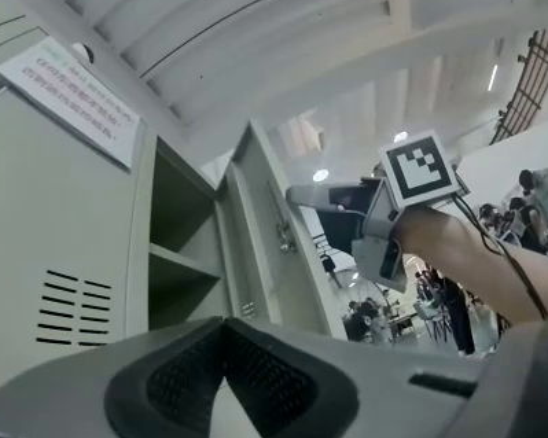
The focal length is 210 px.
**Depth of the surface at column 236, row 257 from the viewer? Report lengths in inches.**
18.3

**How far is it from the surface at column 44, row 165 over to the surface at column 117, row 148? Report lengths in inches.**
4.7

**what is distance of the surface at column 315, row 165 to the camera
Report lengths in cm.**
573.0

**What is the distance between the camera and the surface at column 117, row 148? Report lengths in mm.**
229

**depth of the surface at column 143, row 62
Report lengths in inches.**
36.6

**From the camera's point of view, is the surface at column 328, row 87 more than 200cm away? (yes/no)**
no

